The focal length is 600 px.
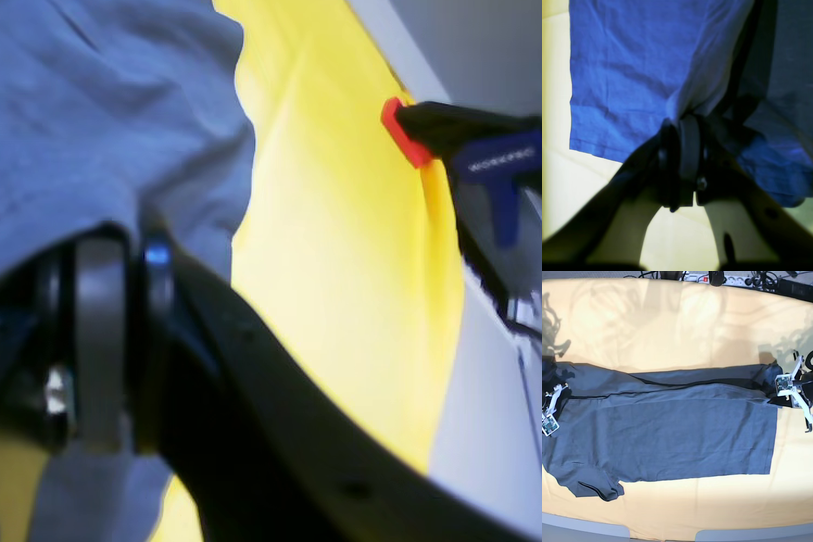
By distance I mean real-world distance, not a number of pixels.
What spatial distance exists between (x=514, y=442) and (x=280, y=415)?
562 mm

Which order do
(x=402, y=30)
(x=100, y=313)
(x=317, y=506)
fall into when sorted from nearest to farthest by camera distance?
1. (x=317, y=506)
2. (x=100, y=313)
3. (x=402, y=30)

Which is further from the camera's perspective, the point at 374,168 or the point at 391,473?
the point at 374,168

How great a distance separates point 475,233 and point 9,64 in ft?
1.499

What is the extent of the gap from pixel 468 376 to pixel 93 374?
0.476 meters

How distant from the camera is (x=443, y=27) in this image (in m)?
0.576

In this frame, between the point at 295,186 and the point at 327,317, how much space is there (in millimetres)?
82

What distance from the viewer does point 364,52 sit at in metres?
0.498

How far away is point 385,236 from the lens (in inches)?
18.21

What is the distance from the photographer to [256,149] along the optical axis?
35.5 cm

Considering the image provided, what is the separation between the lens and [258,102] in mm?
367

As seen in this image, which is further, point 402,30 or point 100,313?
point 402,30

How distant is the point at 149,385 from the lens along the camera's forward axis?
0.094 m

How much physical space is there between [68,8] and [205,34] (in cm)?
9.6

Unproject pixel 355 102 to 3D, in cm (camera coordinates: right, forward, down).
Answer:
(5.8, 47.1, -12.5)

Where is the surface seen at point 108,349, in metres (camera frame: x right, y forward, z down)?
(-0.026, 0.092, 0.013)

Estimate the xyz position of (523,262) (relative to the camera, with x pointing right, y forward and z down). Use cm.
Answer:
(20.5, 58.1, -0.8)

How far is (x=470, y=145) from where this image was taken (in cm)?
49.0

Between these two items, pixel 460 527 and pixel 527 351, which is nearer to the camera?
pixel 460 527

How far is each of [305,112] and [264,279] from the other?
0.437 ft

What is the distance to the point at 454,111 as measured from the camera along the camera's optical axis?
483mm

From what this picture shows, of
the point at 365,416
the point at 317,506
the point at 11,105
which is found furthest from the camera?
the point at 365,416

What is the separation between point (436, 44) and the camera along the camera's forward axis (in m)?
0.585
